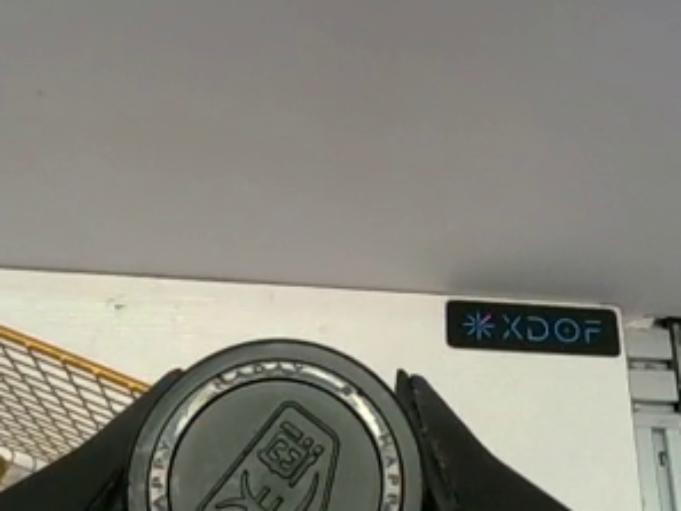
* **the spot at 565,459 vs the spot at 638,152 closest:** the spot at 638,152
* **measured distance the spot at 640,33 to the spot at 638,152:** 8 cm
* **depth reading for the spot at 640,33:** 38 cm
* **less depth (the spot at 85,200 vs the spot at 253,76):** the spot at 253,76
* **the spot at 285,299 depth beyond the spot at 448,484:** 48 cm
